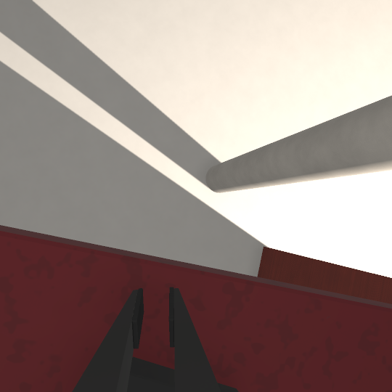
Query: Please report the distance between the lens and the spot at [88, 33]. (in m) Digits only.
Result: 1.043
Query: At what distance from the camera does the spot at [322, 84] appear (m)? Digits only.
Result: 1.230
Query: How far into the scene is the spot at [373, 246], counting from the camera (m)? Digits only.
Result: 1.259
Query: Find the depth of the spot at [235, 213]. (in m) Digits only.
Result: 1.138
